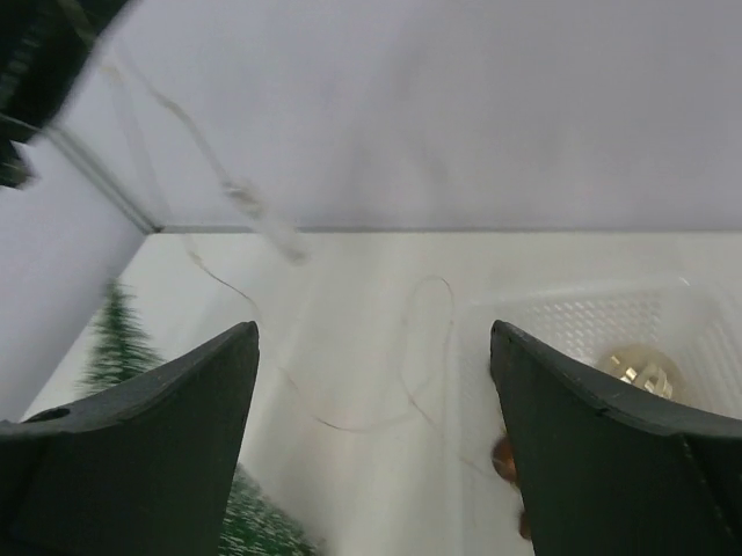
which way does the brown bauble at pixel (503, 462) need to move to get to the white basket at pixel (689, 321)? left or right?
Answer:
Right
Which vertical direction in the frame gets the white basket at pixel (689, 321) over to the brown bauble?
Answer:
Down
